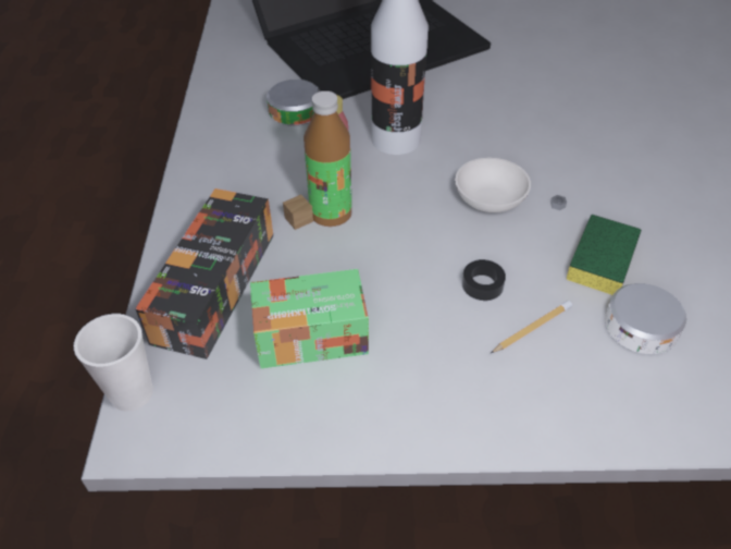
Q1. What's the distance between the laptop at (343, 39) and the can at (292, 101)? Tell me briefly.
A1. Looks like 23.8 cm.

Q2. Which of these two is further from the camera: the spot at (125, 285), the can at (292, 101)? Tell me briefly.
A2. I think the spot at (125, 285).

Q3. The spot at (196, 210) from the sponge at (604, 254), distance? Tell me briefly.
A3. Approximately 54.3 cm.

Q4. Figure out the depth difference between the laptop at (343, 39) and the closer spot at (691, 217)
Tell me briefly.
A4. Something like 29.9 cm.

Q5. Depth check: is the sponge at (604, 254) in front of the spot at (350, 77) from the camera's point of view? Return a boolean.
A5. True

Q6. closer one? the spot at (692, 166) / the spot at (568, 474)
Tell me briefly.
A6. Closer: the spot at (568, 474)

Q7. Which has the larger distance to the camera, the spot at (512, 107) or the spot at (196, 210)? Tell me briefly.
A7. The spot at (512, 107) is deeper.

